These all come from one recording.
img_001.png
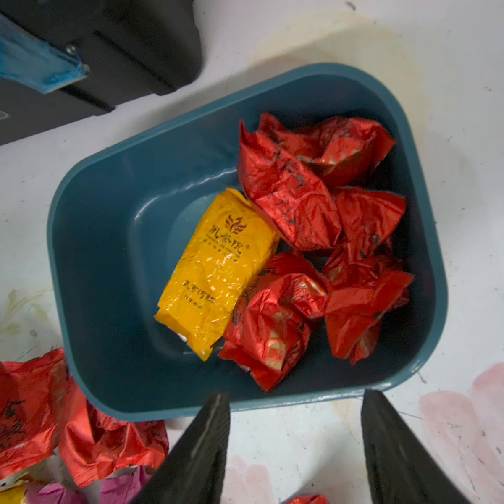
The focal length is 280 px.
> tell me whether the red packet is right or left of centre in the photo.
left
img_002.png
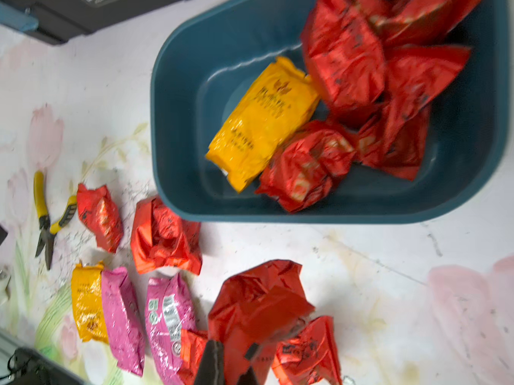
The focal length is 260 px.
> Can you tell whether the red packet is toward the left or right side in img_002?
left
